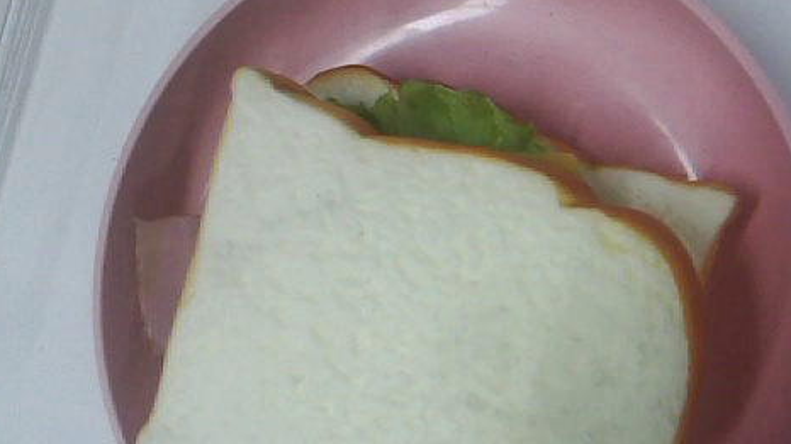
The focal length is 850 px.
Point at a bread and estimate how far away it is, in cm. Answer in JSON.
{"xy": [433, 349], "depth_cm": 19.9}
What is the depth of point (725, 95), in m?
0.208
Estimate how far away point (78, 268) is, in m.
0.289
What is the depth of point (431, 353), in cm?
19.9
